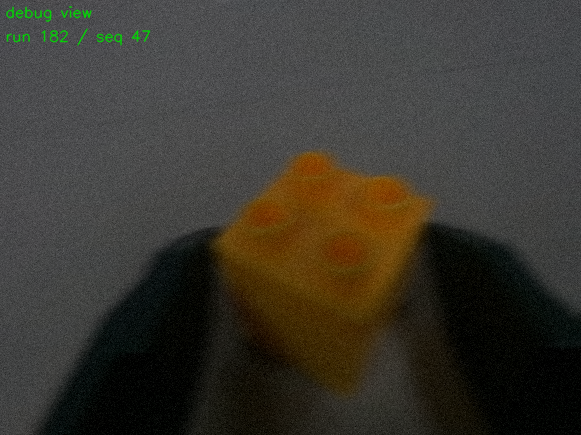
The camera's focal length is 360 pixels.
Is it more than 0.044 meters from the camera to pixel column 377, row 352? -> Yes
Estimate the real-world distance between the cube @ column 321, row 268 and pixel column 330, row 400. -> Just about 0.038 meters.
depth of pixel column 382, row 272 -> It's about 0.069 meters away.
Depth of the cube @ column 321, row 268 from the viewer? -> Looks like 0.068 meters.
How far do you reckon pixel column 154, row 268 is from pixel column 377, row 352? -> They're about 0.058 meters apart.
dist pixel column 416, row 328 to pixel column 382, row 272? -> Around 0.035 meters.
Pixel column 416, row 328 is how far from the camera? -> It's 0.095 meters away.
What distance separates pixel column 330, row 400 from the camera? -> Looks like 0.085 meters.
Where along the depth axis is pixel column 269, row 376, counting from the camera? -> Close to 0.088 meters.
